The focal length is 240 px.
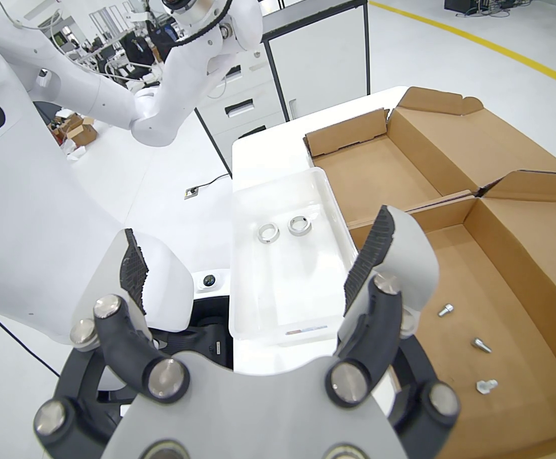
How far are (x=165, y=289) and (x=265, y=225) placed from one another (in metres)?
0.238

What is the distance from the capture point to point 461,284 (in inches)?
14.77

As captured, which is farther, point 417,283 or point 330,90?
point 330,90

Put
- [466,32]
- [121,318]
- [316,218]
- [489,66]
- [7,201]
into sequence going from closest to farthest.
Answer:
[121,318]
[7,201]
[316,218]
[489,66]
[466,32]

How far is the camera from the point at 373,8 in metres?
3.484

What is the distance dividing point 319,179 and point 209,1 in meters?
0.328

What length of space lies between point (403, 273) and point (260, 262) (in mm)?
434

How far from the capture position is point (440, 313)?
0.357 m

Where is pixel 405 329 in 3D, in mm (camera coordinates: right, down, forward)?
(39, 31, 76)

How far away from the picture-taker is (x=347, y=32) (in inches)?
32.78

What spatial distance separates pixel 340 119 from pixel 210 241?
1172 mm

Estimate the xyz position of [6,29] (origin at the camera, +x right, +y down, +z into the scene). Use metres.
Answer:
(-0.386, -0.284, 0.264)

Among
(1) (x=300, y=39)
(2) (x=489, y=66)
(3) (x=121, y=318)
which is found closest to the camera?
(3) (x=121, y=318)

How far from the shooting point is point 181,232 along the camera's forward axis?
1.743 meters

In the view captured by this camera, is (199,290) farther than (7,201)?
Yes

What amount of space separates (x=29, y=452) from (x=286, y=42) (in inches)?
90.02

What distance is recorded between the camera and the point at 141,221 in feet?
6.604

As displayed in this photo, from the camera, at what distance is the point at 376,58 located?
2.530 metres

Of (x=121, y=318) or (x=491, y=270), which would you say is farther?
(x=491, y=270)

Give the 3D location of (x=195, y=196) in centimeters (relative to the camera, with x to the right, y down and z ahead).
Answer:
(-70.6, -27.7, 196.6)

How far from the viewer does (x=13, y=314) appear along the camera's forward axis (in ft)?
0.949

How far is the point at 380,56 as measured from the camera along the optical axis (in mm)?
2520

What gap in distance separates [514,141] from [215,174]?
1.885 metres
